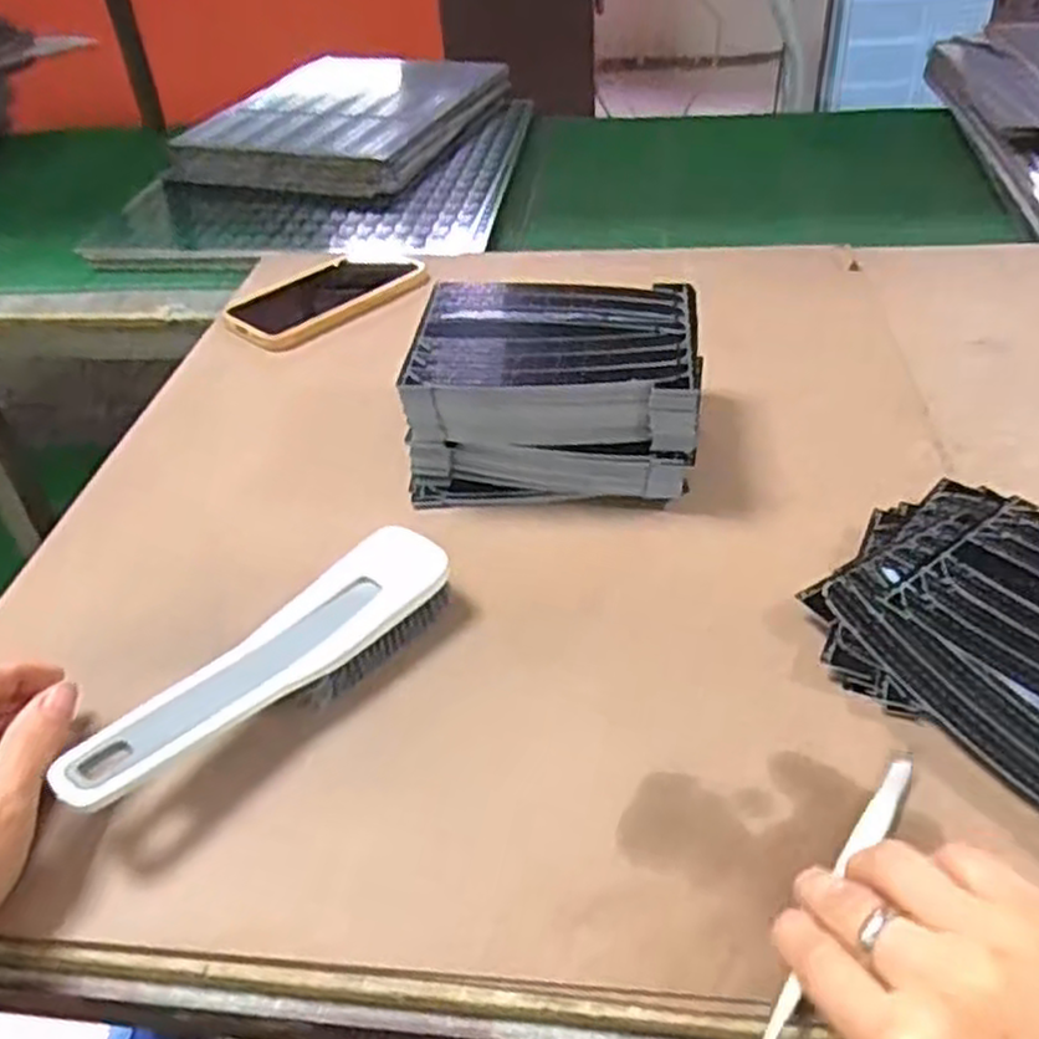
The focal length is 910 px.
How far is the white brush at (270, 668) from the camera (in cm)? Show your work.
Opposite edges: (75, 810), (443, 549)
Physical size across the view ~ 20.7 cm
Size in the image = sqrt((443 - 75)**2 + (810 - 549)**2) = 451 px
Distance = focal length * physical size / size in the image = 910 * 20.7 / 451 = 41.8 cm
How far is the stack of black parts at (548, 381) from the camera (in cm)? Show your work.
Opposite edges: (398, 395), (701, 395)
Physical size across the view ~ 18.3 cm
Size in the image = 701 - 398 = 303 px
Distance = focal length * physical size / size in the image = 910 * 18.3 / 303 = 55.0 cm
